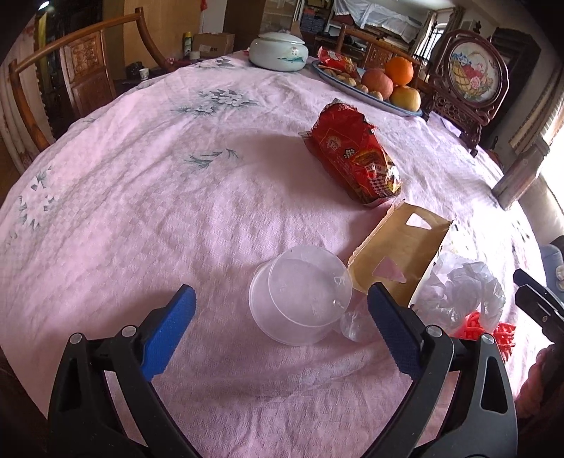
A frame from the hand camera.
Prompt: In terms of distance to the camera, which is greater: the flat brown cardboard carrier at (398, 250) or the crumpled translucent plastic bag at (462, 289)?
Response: The flat brown cardboard carrier.

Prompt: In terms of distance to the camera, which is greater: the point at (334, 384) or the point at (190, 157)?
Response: The point at (190, 157).

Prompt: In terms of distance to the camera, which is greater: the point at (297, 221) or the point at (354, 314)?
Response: The point at (297, 221).

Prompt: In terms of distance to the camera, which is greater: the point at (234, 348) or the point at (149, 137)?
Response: The point at (149, 137).

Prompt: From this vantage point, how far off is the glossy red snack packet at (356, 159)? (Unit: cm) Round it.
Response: 17 centimetres.

